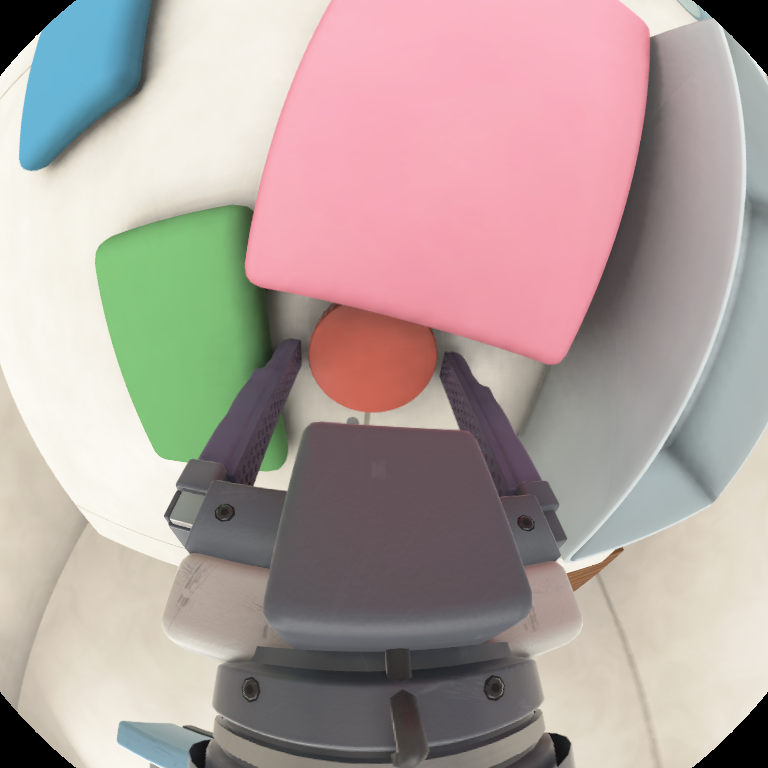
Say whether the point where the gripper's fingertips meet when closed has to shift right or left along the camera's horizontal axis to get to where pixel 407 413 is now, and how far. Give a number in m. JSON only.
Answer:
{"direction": "right", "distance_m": 0.022}

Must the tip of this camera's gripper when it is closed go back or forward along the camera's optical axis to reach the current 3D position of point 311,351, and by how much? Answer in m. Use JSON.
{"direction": "back", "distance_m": 0.023}

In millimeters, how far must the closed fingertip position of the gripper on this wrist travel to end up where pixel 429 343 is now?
37

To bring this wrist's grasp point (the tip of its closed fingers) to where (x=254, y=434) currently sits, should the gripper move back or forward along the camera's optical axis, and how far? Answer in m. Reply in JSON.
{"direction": "back", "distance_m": 0.076}

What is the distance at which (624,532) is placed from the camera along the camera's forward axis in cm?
13.9

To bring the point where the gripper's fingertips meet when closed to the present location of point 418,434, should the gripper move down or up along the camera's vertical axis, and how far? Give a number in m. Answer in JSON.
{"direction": "down", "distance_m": 0.023}

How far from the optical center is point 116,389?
0.559 feet

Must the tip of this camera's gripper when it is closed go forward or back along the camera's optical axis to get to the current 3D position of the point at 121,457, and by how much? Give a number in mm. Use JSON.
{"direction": "forward", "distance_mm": 42}

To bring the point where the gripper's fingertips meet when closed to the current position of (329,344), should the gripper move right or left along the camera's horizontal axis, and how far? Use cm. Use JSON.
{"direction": "left", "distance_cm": 2.0}

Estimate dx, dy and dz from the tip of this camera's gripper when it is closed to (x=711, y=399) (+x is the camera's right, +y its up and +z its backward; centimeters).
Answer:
(34.6, -3.1, -0.3)

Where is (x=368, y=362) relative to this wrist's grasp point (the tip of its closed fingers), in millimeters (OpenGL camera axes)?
(-1, -4, 19)

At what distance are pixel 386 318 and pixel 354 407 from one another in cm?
5.4

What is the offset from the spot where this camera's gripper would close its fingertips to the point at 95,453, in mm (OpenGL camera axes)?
(-309, -91, -41)

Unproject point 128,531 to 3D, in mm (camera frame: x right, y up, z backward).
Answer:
(-391, -225, -293)

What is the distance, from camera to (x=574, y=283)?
8.9cm

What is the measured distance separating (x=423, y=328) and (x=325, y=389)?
0.198ft

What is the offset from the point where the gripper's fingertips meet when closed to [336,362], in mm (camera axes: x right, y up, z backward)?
(-17, -4, 19)

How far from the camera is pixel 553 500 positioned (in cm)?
7.5

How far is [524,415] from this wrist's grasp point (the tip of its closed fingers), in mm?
116

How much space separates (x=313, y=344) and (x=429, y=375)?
0.062 m
